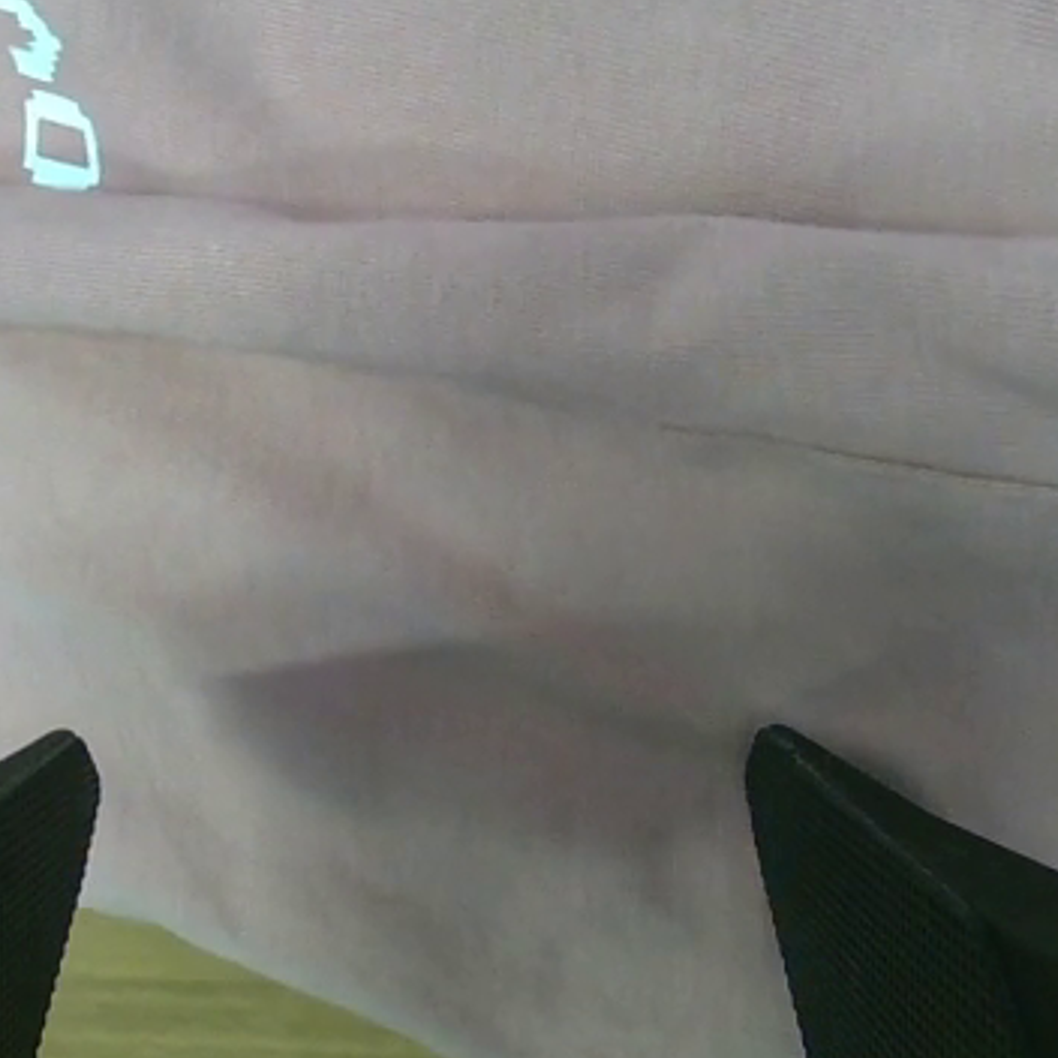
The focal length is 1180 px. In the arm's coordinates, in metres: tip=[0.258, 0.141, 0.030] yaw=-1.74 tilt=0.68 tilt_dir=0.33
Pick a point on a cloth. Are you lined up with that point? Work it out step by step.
Cloth: pixel (410, 356)
Where the gripper would land if lowered vertically: (457, 715)
Error right in the image ≈ -0.003 m
Error up in the image ≈ 0.048 m
Image right, in the arm's axes = (cos(yaw), sin(yaw)) = (cos(-1.74), sin(-1.74)) = (-0.168, -0.986)
Image up, in the arm's axes = (-sin(yaw), cos(yaw)) = (0.986, -0.168)
Move = error right * image right + error up * image up = -0.003 * (-0.168, -0.986) + 0.048 * (0.986, -0.168) = (0.048, -0.005) m
Target = tip + move = (0.258, 0.141) + (0.048, -0.005) = (0.306, 0.136) m
Distance to move = sqrt(0.048^2 + (-0.005)^2) = 0.048 m
Lined up (within 0.02 m)? 0.048 >= 0.02, so no
